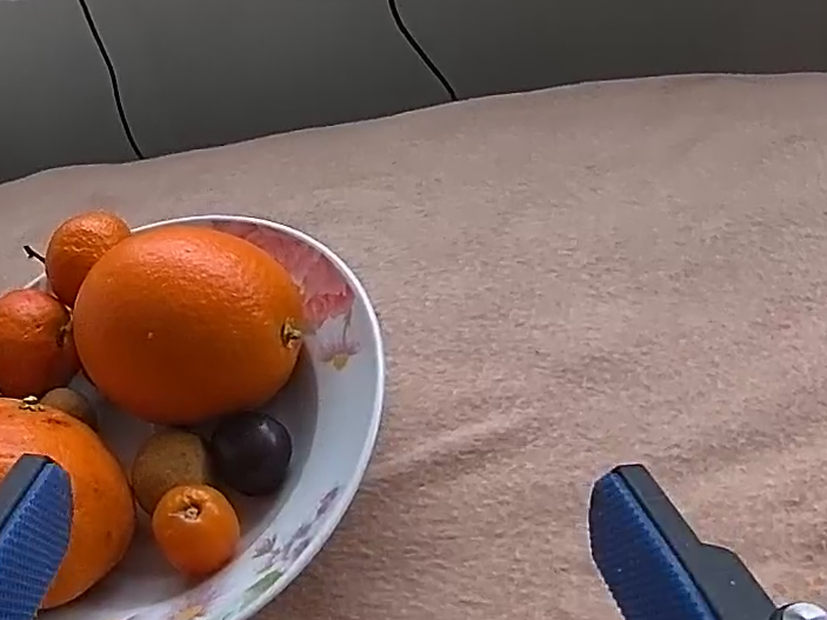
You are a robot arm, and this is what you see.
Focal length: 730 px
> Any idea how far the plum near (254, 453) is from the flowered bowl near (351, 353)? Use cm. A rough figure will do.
approximately 4 centimeters
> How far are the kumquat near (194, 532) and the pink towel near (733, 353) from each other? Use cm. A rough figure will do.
approximately 17 centimeters
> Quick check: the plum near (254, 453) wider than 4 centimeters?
no
